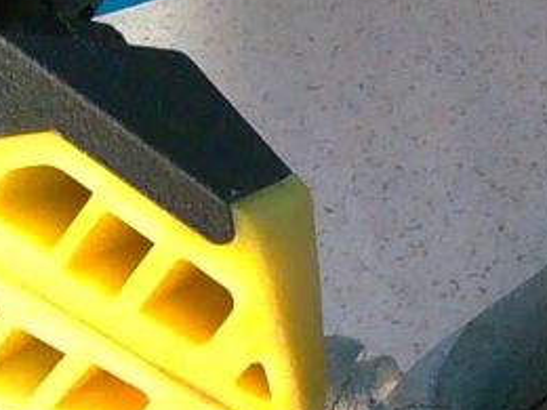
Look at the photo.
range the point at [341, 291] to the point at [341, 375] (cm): 17
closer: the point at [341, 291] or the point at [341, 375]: point at [341, 375]
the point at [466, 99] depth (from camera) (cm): 37
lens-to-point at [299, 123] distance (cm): 40
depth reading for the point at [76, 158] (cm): 10
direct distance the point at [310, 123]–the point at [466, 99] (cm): 7
